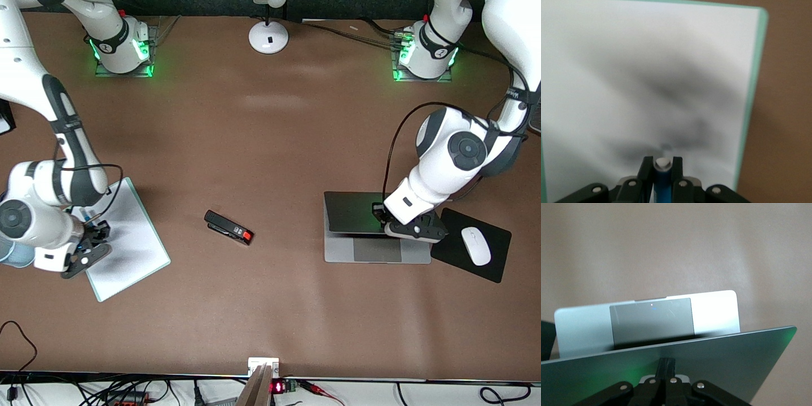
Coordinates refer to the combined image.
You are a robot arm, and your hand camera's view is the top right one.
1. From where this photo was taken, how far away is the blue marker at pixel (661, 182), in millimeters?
Estimated at 155 millimeters.
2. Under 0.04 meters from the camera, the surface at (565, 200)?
no
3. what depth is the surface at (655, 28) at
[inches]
The surface at (655, 28) sits about 7.3 inches away.
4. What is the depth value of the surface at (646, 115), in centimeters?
Looks like 20.5 centimeters.
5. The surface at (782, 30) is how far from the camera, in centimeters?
Maybe 18.2 centimeters.
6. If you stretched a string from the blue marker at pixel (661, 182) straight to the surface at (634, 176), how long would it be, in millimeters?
Looks like 36 millimeters.
